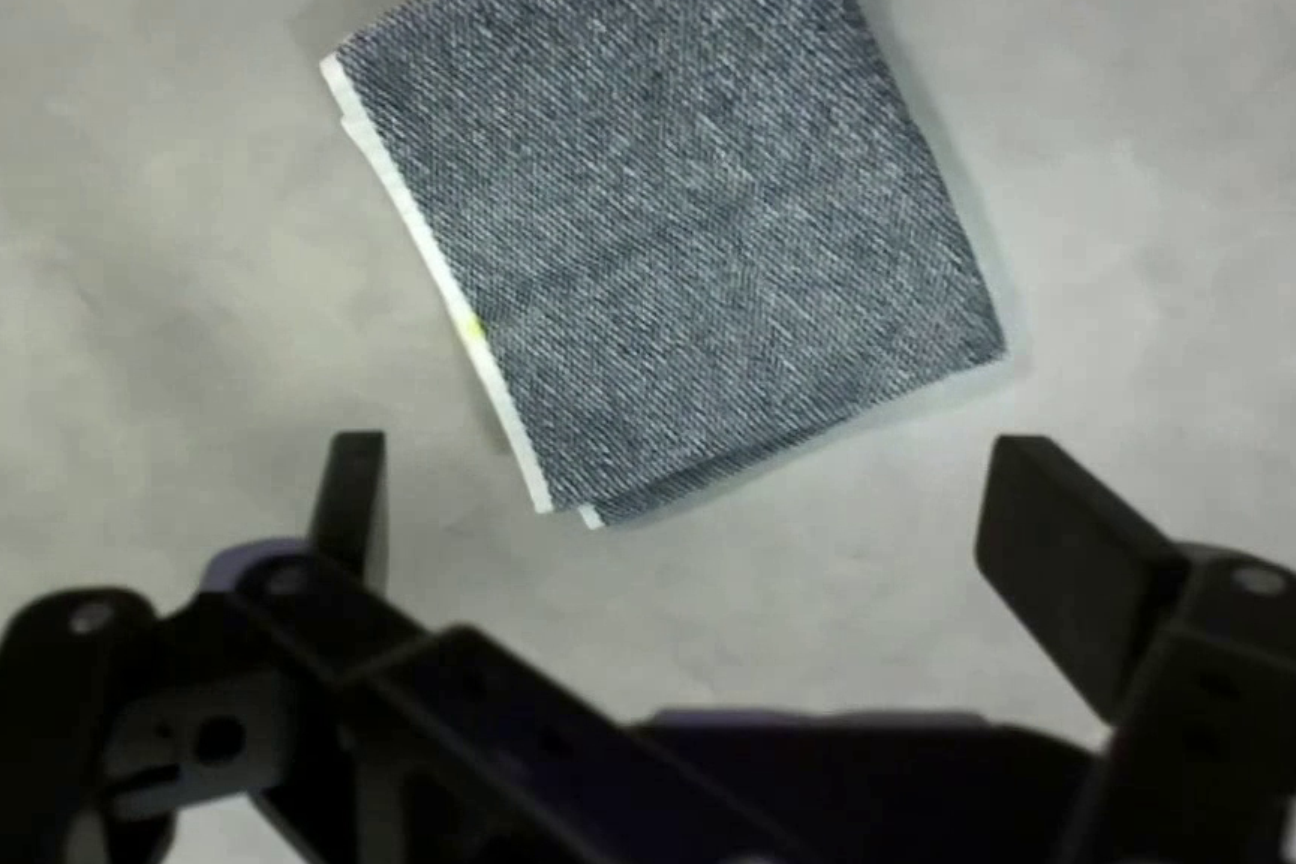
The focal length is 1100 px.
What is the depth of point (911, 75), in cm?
47.0
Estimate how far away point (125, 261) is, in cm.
51.5
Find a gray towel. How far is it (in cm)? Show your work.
Location: (637, 135)
Edge pixels: (441, 285), (893, 84)
Apparent size = sqrt((893 - 441)^2 + (285 - 84)^2) = 495 px
Actual size: about 19.9 cm
Distance = focal length * actual size / apparent size = 1100 * 19.9 / 495 = 44.2 cm
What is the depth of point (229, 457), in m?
0.555
